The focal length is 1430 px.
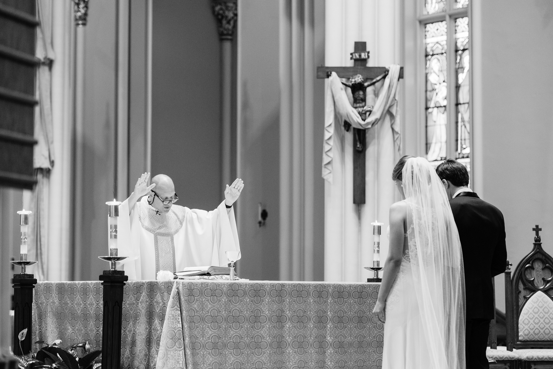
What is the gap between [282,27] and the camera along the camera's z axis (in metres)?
16.7

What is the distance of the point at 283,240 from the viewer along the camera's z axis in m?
16.3

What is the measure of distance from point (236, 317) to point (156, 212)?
3.23 metres

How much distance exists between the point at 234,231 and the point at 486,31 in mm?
4001

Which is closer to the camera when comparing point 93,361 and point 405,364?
point 405,364

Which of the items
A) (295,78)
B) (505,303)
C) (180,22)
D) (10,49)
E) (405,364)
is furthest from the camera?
(180,22)

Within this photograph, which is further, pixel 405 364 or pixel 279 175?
pixel 279 175

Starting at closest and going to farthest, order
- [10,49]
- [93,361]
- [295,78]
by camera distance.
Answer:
[10,49] < [93,361] < [295,78]

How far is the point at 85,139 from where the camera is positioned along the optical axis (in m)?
16.7

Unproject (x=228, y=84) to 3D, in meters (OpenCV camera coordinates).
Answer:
(-0.68, -1.42, 20.39)

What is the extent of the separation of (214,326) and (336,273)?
627cm

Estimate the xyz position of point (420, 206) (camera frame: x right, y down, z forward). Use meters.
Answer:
(0.78, 0.12, 7.71)

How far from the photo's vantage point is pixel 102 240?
54.6 ft

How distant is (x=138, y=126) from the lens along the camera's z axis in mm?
17625

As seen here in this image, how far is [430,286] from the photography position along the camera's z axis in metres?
7.65

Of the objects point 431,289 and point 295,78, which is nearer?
point 431,289

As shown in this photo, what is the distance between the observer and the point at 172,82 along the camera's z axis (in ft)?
64.1

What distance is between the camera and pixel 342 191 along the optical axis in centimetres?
1494

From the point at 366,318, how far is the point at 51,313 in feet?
7.22

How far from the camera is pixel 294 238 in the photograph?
1625 cm

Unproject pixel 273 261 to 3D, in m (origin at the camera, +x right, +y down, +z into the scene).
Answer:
(-0.04, 0.91, 16.86)

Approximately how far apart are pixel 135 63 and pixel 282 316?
30.8ft

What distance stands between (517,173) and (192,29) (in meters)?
7.45
